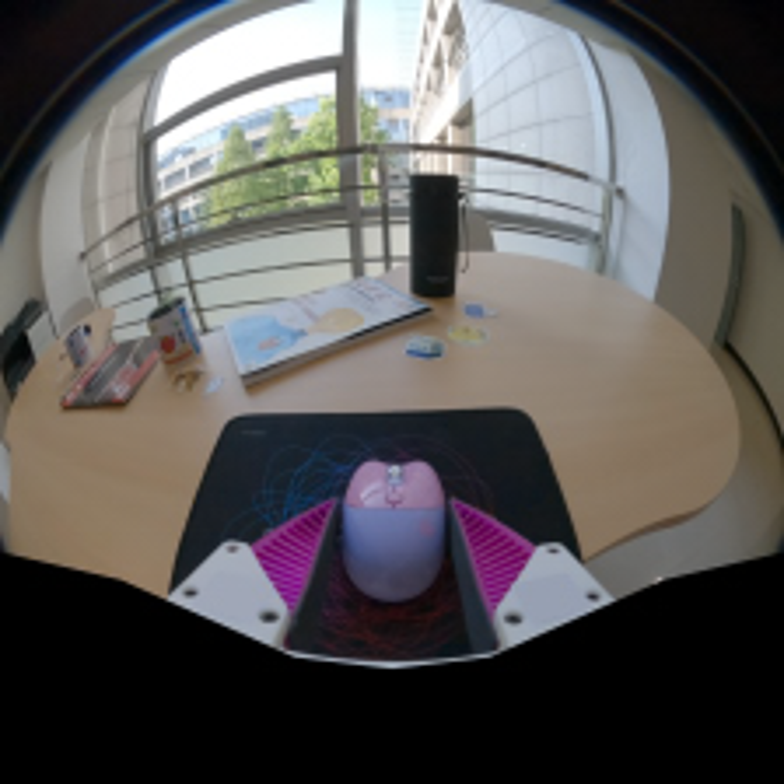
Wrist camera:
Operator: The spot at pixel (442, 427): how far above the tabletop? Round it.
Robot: Its height is 0 centimeters.
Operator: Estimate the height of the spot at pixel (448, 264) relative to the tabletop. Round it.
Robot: Its height is 6 centimeters.
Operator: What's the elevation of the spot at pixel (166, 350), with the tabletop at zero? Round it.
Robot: Its height is 3 centimeters.
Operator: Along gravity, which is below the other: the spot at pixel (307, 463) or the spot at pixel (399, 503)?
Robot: It's the spot at pixel (307, 463).
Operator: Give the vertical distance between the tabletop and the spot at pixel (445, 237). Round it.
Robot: Its height is 11 centimeters.
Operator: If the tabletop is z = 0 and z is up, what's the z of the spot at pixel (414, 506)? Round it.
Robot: Its height is 5 centimeters.
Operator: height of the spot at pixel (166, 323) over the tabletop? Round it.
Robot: Its height is 7 centimeters.
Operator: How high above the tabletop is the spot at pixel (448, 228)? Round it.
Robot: It's 12 centimeters up.
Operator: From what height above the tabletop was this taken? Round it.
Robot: The camera is at 20 centimeters.
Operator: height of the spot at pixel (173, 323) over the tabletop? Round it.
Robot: It's 7 centimeters up.
